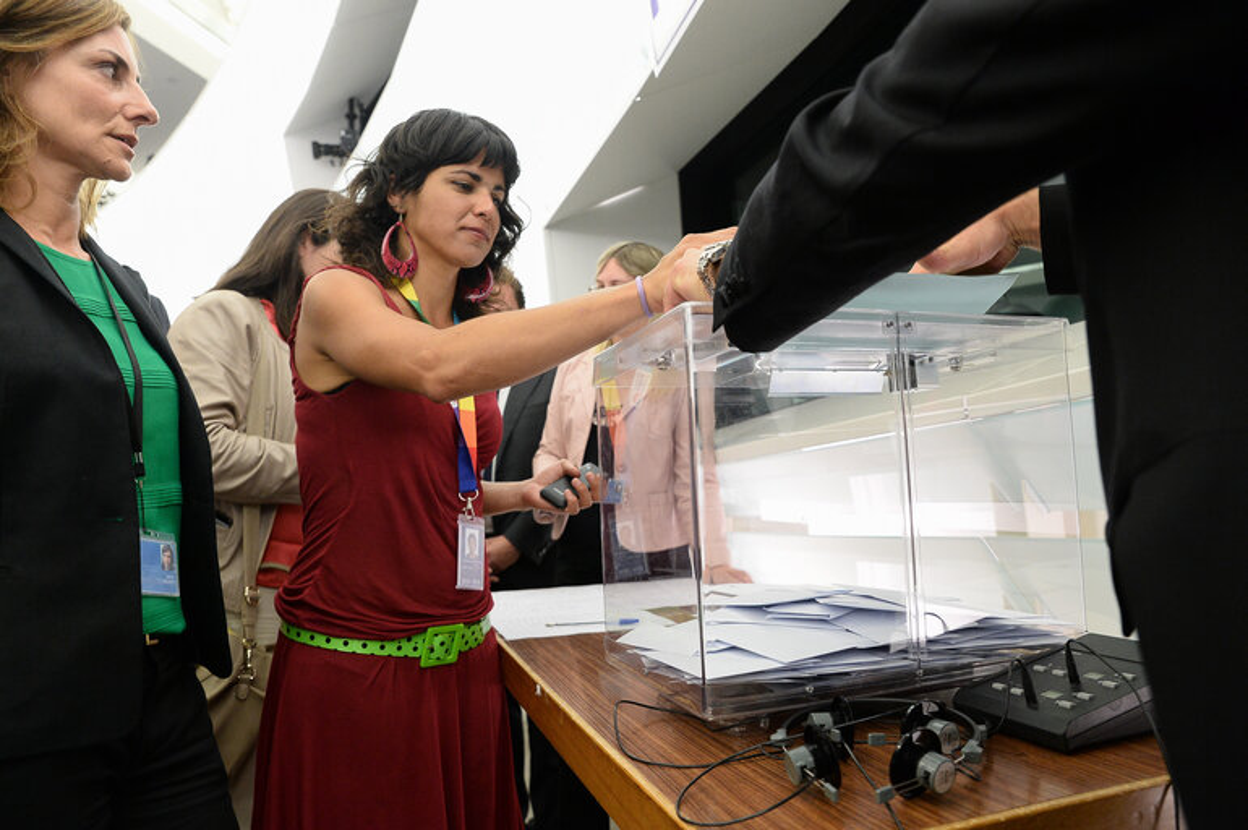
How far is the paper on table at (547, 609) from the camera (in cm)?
162.2
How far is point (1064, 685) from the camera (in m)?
0.727
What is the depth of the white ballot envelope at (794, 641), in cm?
78.5
